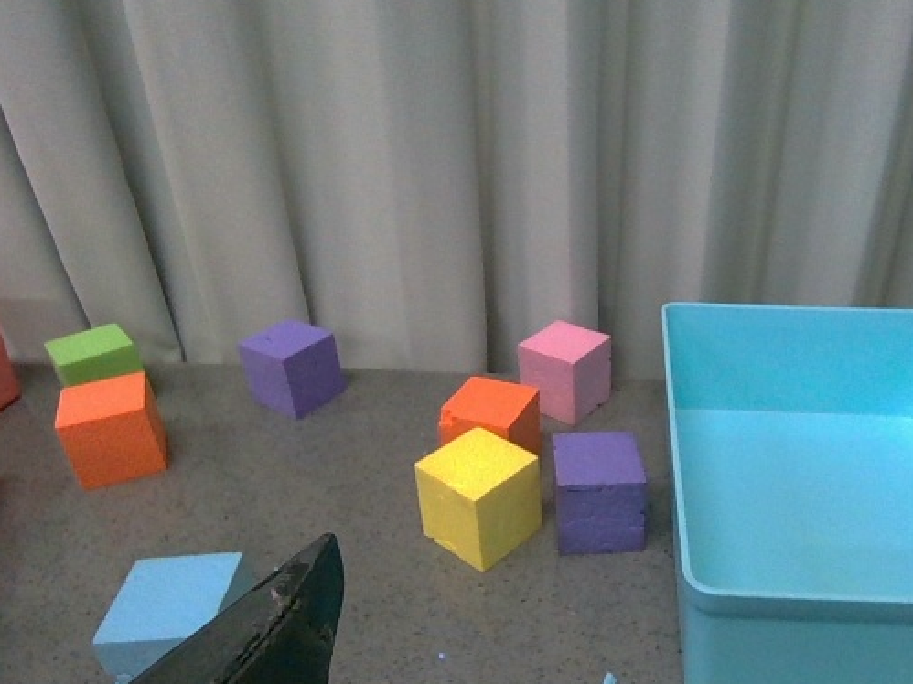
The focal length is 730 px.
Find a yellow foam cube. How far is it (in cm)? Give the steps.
Pixel: (480, 496)
Edges: (443, 446), (519, 545)
Size in pixels = sqrt((519 - 443)**2 + (545 - 446)**2) = 125 px
Actual size ~ 8.4 cm
Depth = focal length * actual size / size in pixels = 730 * 8.4 / 125 = 49.1 cm
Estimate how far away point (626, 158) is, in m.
0.651
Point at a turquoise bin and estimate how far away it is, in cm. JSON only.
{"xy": [846, 438], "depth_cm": 61.0}
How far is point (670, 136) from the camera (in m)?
0.627
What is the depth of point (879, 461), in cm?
58.0
